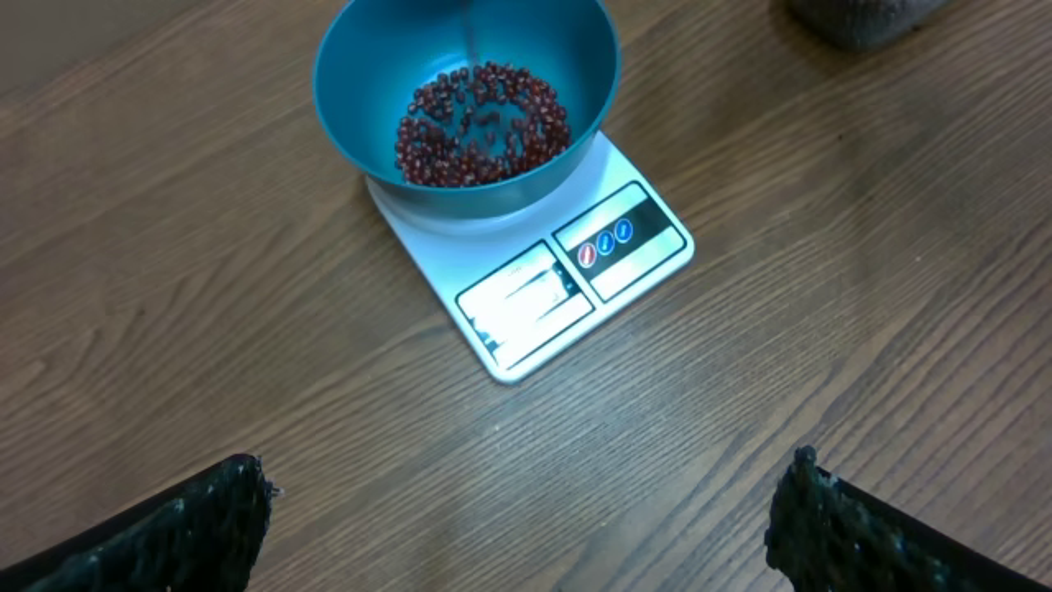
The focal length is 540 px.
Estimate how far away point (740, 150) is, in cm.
37.5
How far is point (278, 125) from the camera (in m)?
0.409
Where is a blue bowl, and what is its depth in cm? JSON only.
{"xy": [396, 40], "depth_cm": 33.7}
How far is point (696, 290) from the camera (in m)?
0.340
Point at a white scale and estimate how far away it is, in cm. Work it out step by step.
Position in the image: (535, 272)
Endpoints: (432, 289), (627, 159)
Apparent span = √((627 - 432)² + (289 - 159)²) = 234 px
Physical span ≈ 15.1 cm
Depth = focal length · physical span / apparent span = 540 · 15.1 / 234 = 34.8 cm
